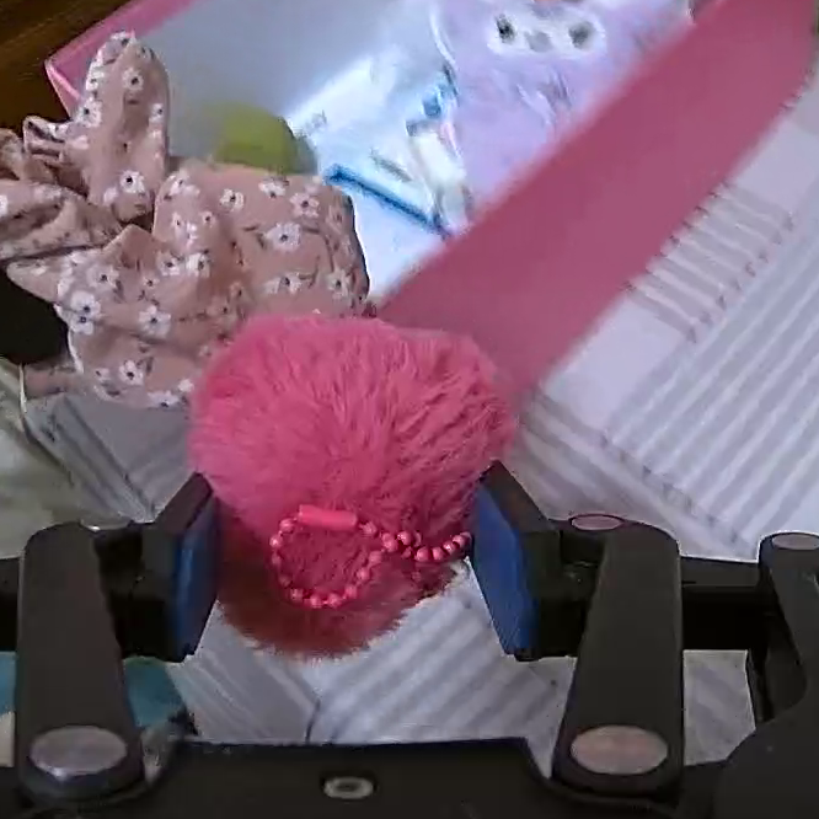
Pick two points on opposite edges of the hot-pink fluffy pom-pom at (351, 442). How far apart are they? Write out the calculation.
Actual size ≈ 5.7 cm
Edge pixels: (348, 651), (354, 317)
Apparent size = √((354 − 348)² + (651 − 317)²) = 334 px
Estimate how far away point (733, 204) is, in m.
0.370
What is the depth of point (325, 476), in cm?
13.9
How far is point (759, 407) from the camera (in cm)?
30.7
